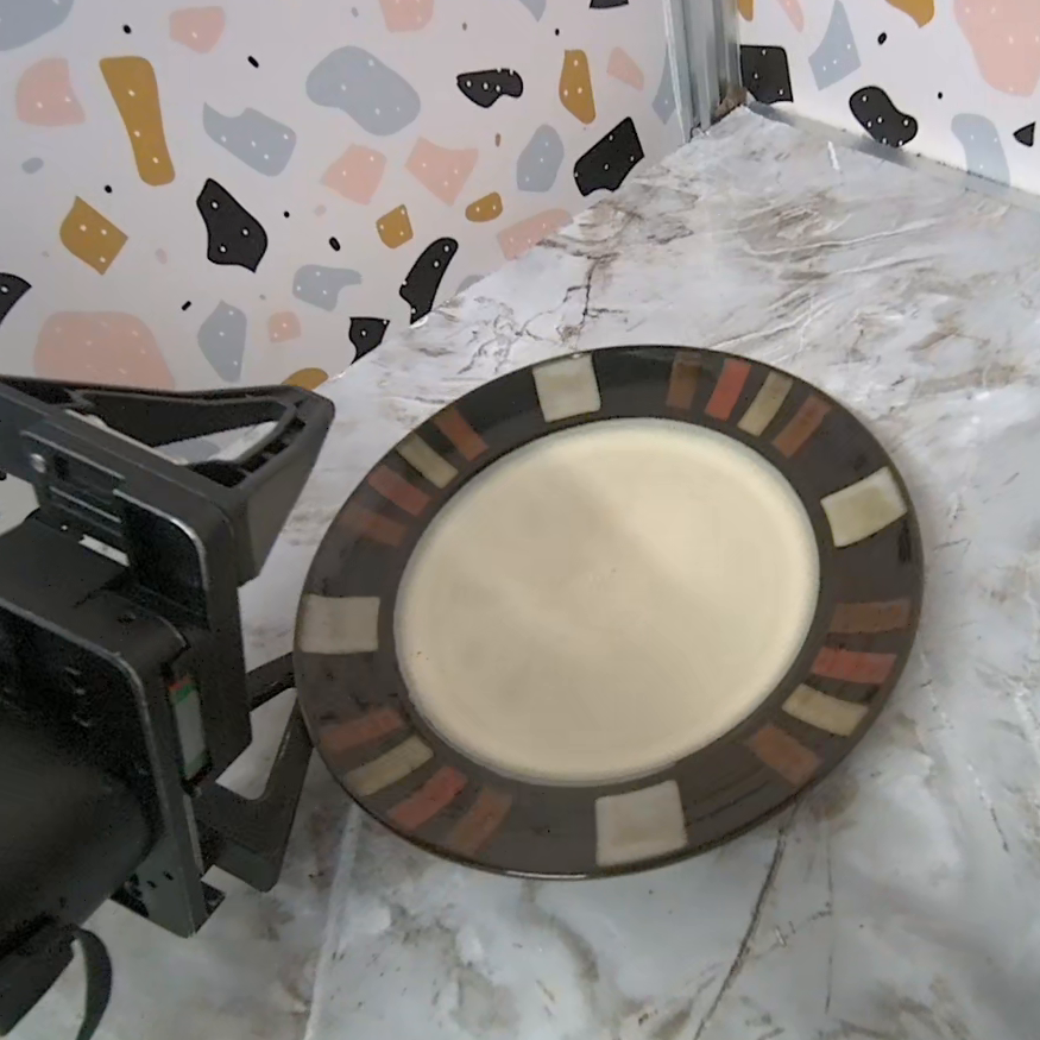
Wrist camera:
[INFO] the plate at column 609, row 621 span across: 22 centimeters
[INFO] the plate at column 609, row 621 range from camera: 28 centimeters
